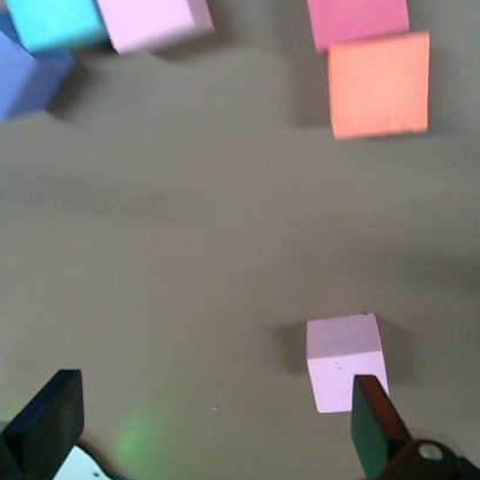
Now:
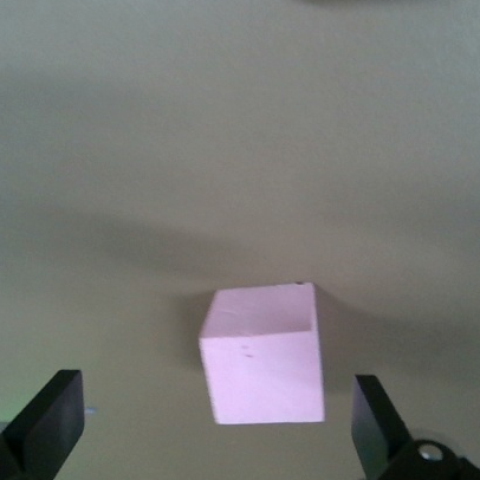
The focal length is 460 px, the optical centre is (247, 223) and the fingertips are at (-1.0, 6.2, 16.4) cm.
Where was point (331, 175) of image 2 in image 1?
[384, 244]
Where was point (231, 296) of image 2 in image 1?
[318, 325]
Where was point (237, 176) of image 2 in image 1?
[318, 246]
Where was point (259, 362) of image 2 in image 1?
[346, 372]
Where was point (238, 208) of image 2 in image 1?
[319, 266]
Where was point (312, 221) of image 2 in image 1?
[372, 273]
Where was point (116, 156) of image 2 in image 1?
[234, 237]
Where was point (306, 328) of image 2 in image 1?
[376, 348]
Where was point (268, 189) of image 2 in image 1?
[341, 254]
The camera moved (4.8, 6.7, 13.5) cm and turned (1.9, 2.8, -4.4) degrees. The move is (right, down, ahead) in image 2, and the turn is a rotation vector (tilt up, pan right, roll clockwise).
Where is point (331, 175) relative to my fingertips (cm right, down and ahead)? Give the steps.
Match in image 1: (384, 244)
Lens distortion: small
With the camera's turn undone = (384, 244) rotated by (-1.9, -2.8, 4.4) degrees = (358, 268)
Disparity in y = 268 - 175 = 93 px
Pixels from centre = 268 - 223 = 45 px
Depth = (focal length · move down - pixels from centre · move ahead) / disparity = (460 · 6.7 - 45 · 13.5) / 93 = (3082 - 607.5) / 93 = 2474.5 / 93 = 26.6 cm
Right of the camera = (x - centre x) · depth / focal length = (331 - 247) · 26.6 / 460 = 4.9 cm
Down from the camera = (y - centre y) · depth / focal length = (175 - 223) · 26.6 / 460 = -2.8 cm
Offset = (right, down, depth) - fingertips = (4.9, -2.8, 26.6) - (-1.0, 6.2, 16.4) = (5.9, -9.0, 10.2) cm
Between the fingers? no
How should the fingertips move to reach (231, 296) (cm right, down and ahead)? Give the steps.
Match in image 1: (318, 325)
Lens distortion: small
With the camera's turn undone = (318, 325) rotated by (-1.9, -2.8, 4.4) degrees = (287, 345)
Disparity in x = 287 - 231 = 56 px
Pixels from centre = 287 - 247 = 40 px
Depth = (focal length · move right - pixels from centre · move ahead) / disparity = (460 · 4.8 - 40 · 13.5) / 56 = (2208 - 540) / 56 = 1668 / 56 = 29.8 cm
Right of the camera = (x - centre x) · depth / focal length = (231 - 247) · 29.8 / 460 = -1.0 cm
Down from the camera = (y - centre y) · depth / focal length = (296 - 223) · 29.8 / 460 = 4.7 cm
Offset = (right, down, depth) - fingertips = (-1.0, 4.7, 29.8) - (-1.0, 6.2, 16.4) = (0.0, -1.5, 13.4) cm
Between the fingers? no
